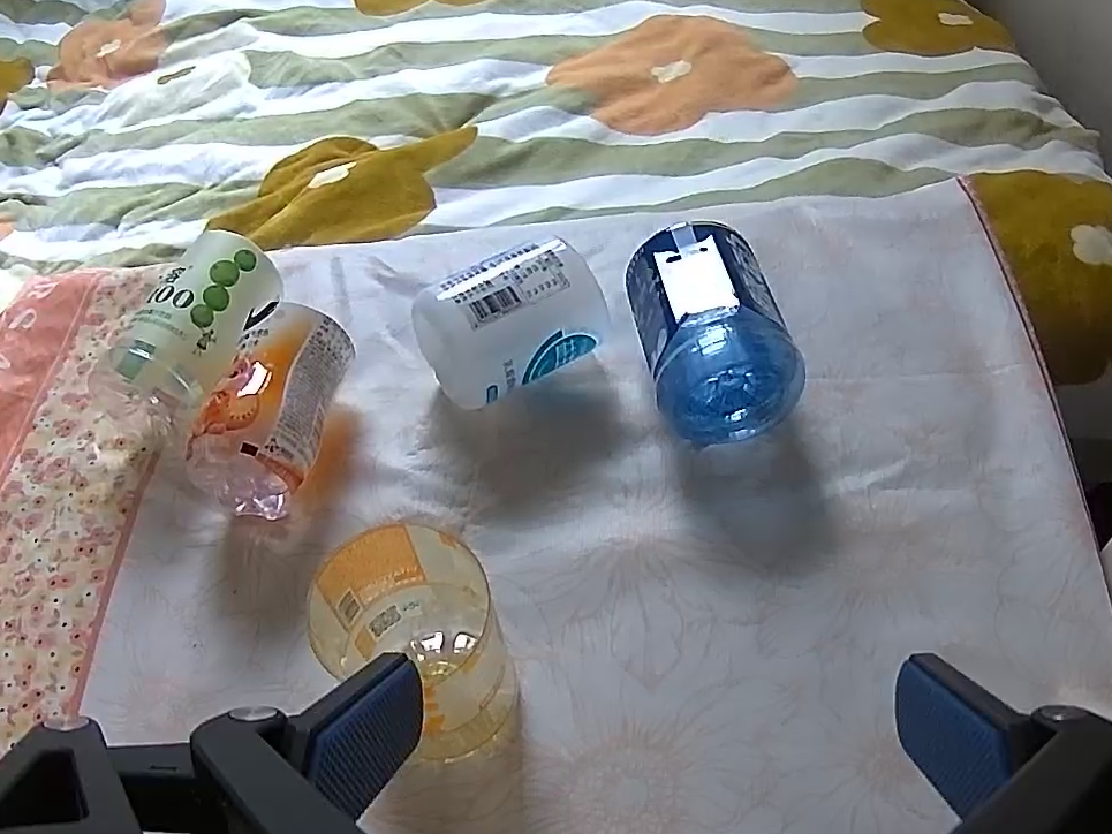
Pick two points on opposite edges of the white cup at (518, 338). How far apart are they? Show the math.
True size ≈ 6.1 cm
Edges: (482, 259), (539, 381)
Size in pixels = √((539 − 482)² + (381 − 259)²) = 135 px
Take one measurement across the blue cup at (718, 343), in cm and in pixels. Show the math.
True size ≈ 10.3 cm
Edges: (686, 224), (745, 441)
Size in pixels = √((745 − 686)² + (441 − 224)²) = 225 px
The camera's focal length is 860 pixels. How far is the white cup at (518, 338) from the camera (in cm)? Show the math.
Distance from the camera = focal length × true size ÷ size in pixels = 860 × 6.1 ÷ 135 = 38.9 cm
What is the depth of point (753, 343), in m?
0.352
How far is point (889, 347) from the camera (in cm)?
42.0
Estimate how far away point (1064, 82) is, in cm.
109.5
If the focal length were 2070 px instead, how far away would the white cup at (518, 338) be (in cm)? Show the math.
Distance from the camera = focal length × true size ÷ size in pixels = 2070 × 6.1 ÷ 135 = 93.5 cm
